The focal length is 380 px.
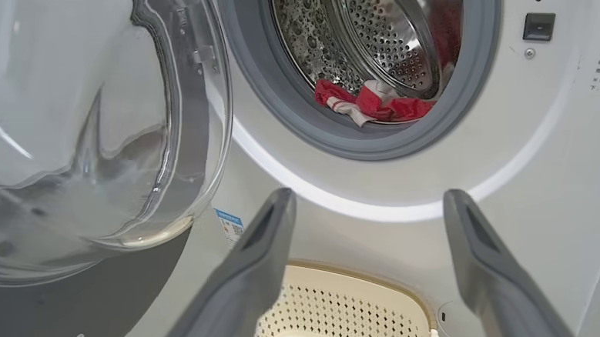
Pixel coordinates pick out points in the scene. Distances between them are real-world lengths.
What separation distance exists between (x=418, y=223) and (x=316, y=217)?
0.495 feet

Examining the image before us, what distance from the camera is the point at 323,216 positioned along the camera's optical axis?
51.4cm

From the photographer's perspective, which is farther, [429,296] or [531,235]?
[429,296]

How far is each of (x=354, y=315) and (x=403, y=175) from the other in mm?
238

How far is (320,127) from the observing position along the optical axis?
1.579 feet

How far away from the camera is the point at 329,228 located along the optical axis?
520 mm

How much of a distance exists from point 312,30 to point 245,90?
290 mm

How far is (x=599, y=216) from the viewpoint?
298 mm

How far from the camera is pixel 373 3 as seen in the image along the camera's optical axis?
0.74 meters

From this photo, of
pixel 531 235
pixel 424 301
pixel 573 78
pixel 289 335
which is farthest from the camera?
pixel 289 335

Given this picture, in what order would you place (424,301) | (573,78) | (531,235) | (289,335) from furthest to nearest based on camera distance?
(289,335)
(424,301)
(531,235)
(573,78)

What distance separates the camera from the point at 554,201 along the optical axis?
31.6cm

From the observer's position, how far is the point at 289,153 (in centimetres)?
52.1

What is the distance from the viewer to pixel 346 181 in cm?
48.3

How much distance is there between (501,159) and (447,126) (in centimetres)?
6.1

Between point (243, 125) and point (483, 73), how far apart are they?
1.067 feet

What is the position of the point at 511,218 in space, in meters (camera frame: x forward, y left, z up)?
(0.350, -0.208, -0.049)

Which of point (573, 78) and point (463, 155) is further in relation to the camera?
point (463, 155)

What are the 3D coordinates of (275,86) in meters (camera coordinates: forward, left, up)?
(0.498, 0.030, 0.104)

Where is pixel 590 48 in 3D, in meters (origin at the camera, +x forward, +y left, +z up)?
(0.249, -0.207, 0.088)

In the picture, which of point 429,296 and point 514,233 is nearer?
point 514,233

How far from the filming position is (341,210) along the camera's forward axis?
0.49m

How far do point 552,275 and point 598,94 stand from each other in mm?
195
